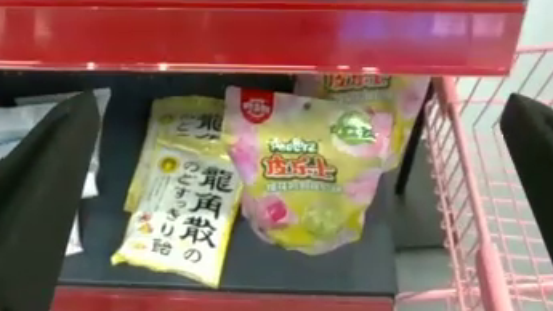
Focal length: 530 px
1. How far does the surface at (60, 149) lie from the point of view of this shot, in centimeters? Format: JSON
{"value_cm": 10}
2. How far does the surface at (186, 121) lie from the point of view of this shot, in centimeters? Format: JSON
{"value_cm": 73}
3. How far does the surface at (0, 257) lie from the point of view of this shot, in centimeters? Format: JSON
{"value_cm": 8}
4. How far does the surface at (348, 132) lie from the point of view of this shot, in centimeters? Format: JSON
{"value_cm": 52}
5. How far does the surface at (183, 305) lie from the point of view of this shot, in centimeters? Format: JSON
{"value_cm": 62}
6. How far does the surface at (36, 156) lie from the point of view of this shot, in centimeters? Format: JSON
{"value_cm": 10}
